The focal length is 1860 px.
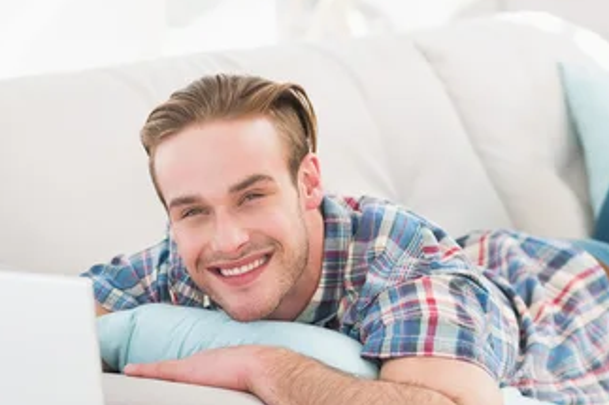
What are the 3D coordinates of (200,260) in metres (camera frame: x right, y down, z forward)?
(-0.12, 0.07, 2.23)

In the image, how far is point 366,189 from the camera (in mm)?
3113

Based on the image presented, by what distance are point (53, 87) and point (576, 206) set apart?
1.19 meters

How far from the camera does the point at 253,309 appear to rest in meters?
2.25

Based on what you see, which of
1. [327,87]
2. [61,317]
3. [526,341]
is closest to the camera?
[61,317]

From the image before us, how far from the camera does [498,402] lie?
6.91 feet

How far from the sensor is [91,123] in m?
2.70

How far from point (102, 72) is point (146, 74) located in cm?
7

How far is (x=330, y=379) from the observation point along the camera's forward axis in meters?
2.06

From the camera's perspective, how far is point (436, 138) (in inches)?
132

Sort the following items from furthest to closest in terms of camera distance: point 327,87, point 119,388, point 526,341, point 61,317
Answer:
point 327,87, point 526,341, point 119,388, point 61,317

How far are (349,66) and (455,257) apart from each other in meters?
1.04

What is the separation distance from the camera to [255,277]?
7.32ft

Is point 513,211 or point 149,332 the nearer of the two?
point 149,332

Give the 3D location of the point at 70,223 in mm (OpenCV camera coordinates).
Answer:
(-323, 29, 2567)

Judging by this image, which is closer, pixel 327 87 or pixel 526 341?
pixel 526 341

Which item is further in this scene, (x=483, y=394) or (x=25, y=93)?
(x=25, y=93)

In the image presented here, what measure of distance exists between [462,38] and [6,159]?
1281 millimetres

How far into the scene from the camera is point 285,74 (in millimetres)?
3137

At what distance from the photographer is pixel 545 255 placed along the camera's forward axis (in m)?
2.91

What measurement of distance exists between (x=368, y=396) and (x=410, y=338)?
5.5 inches

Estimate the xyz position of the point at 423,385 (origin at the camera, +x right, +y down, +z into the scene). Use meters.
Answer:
(0.13, 0.21, 2.10)

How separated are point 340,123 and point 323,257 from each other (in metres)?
0.83
